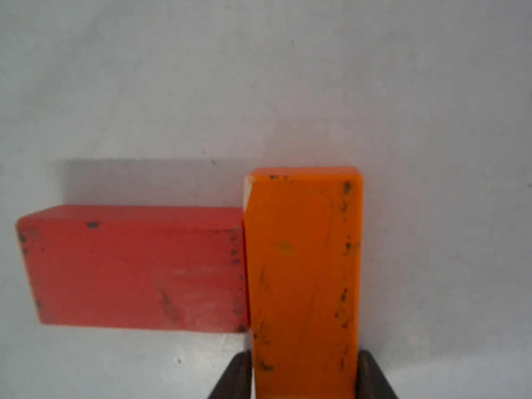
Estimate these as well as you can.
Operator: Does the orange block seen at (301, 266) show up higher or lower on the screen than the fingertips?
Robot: In the photo, the orange block seen at (301, 266) appears higher than the fingertips.
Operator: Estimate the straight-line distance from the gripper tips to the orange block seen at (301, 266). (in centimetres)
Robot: I'd put it at 4.3 centimetres.
